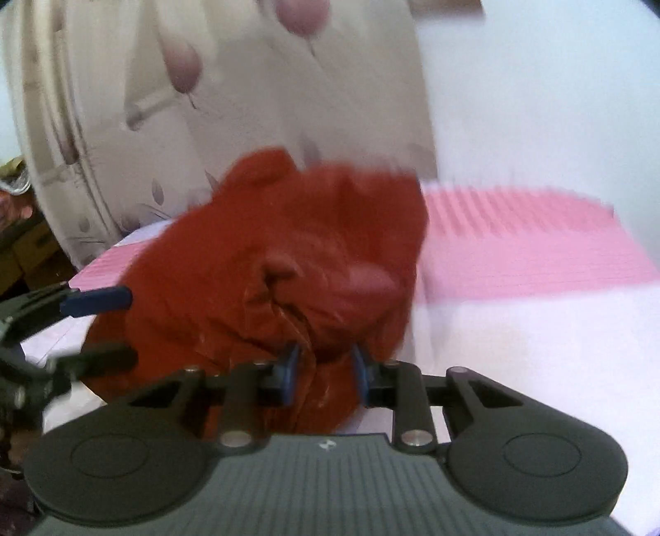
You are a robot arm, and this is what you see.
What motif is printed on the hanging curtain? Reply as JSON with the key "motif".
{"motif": "balloons"}
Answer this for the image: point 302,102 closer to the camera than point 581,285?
No
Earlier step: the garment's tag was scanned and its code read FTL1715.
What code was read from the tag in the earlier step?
FTL1715
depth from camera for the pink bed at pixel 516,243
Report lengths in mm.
335 mm
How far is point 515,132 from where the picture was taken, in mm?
417 mm
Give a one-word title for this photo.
Laundry
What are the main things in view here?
A gripper, a crumpled reddish cloth, a bed with a pink and white cover, a patterned curtain and a pale wall.
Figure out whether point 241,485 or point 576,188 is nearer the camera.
Point 241,485
